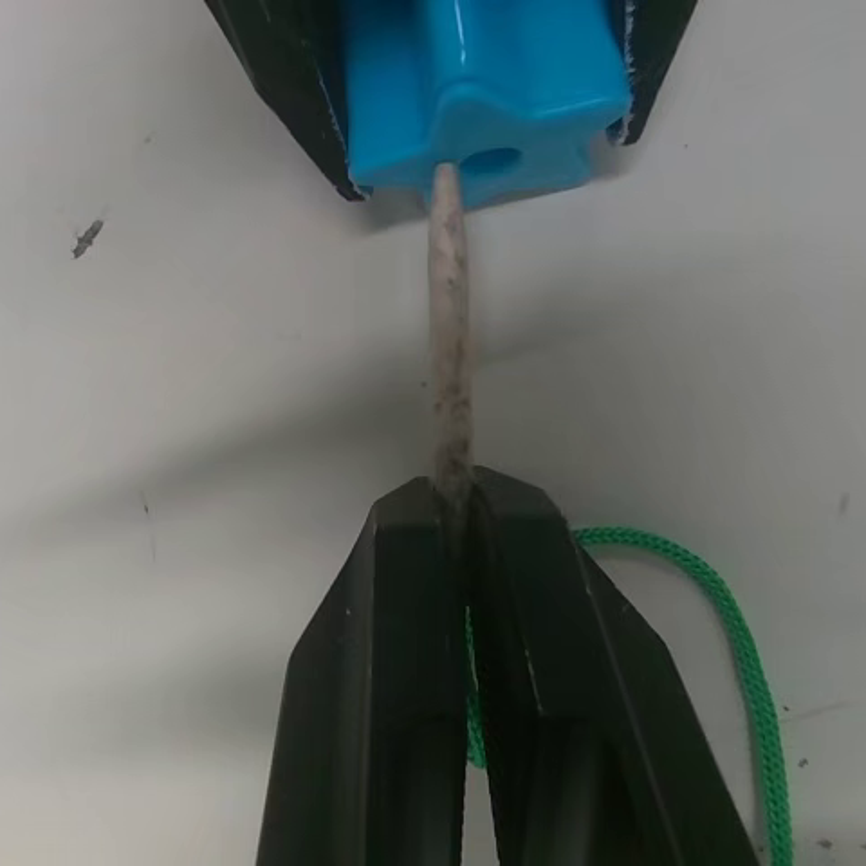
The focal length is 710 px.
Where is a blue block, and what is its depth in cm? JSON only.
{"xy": [502, 89], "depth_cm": 8.0}
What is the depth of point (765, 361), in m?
0.10
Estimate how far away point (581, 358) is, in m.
0.10
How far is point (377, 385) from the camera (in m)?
0.11
